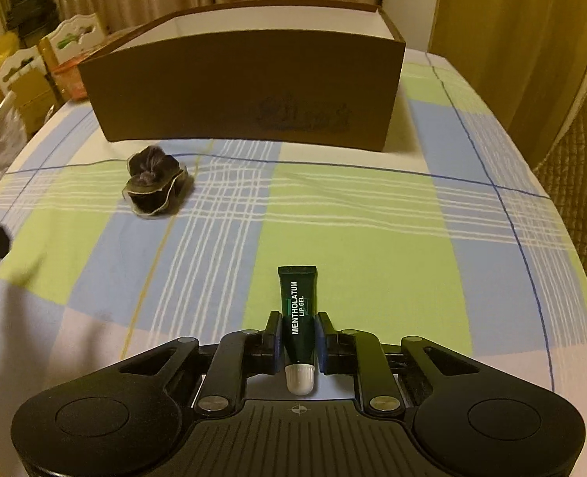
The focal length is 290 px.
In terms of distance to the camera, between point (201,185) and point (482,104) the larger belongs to point (482,104).
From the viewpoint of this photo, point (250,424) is five centimetres away.
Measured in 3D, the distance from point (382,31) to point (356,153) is nineteen centimetres.
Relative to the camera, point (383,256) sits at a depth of twenty centimetres.
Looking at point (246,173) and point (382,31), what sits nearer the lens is point (246,173).
